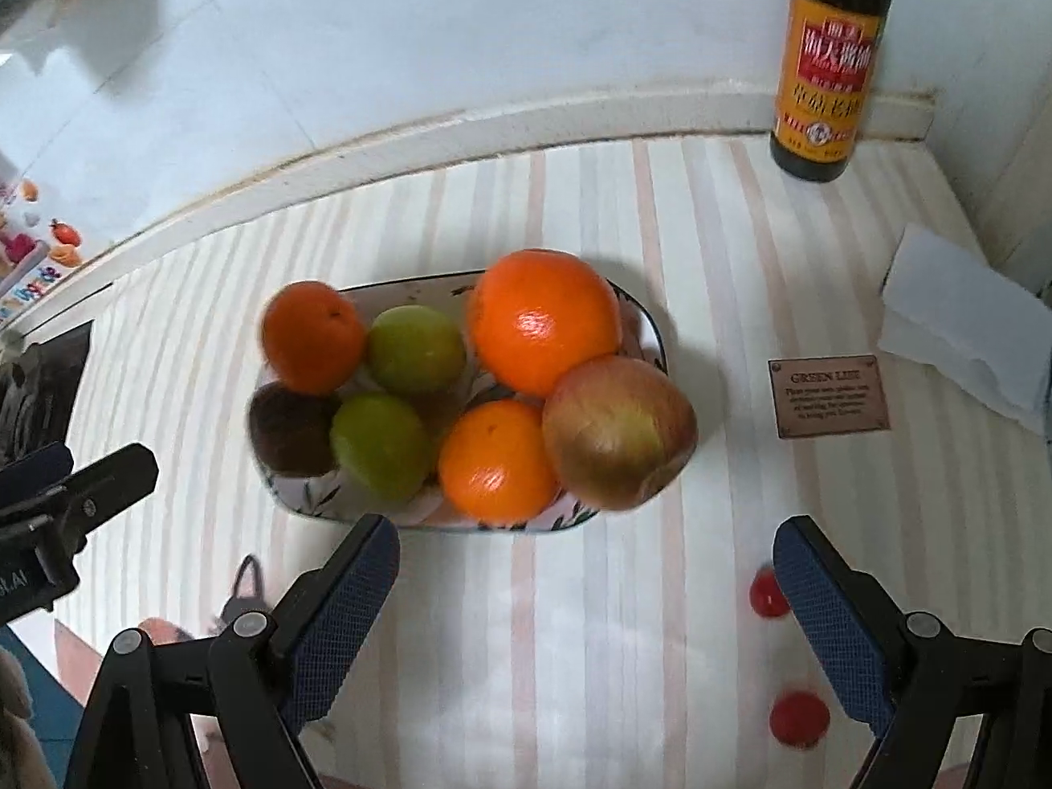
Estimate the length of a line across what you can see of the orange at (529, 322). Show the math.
Physical size ≈ 7.2 cm
Edge pixels: (477, 356), (601, 278)
Size in pixels = sqrt((601 - 477)^2 + (356 - 278)^2) = 146 px
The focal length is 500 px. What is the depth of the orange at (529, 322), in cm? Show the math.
Distance from the camera = focal length * physical size / size in pixels = 500 * 7.2 / 146 = 24.7 cm
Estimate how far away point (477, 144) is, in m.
0.37
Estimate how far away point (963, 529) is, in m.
0.23
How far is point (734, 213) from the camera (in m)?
0.33
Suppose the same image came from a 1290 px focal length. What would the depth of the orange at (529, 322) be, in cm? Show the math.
Distance from the camera = focal length * physical size / size in pixels = 1290 * 7.2 / 146 = 63.6 cm
